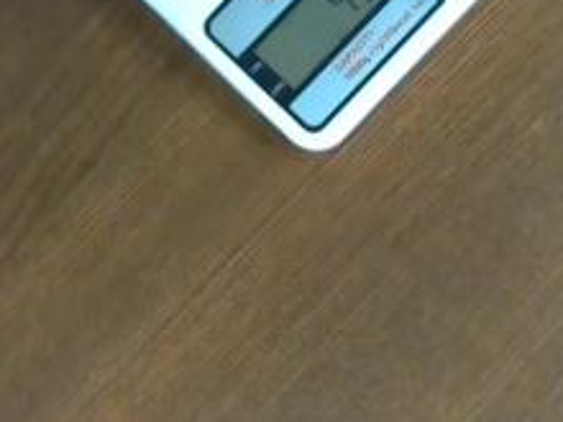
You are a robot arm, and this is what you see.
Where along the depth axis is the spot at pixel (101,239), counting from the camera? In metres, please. 0.321
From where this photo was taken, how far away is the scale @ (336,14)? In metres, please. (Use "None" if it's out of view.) 0.296
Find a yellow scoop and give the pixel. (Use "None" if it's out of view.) None
